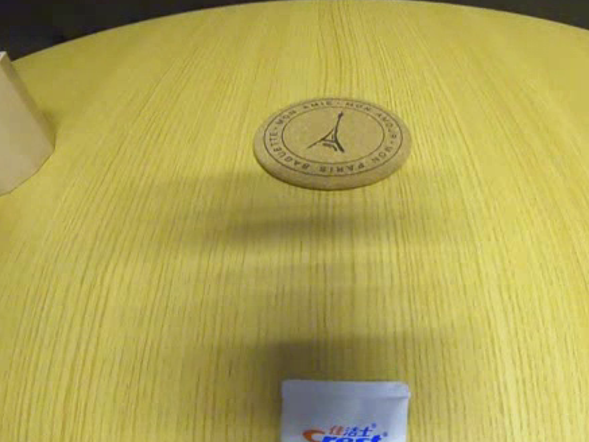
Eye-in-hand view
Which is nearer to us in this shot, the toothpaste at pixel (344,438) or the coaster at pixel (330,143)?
toothpaste
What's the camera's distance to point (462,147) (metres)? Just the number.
0.259
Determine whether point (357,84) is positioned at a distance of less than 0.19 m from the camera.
No
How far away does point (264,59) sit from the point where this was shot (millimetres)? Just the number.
358
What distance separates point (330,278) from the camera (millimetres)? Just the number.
200
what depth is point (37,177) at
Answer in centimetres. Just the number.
28.6
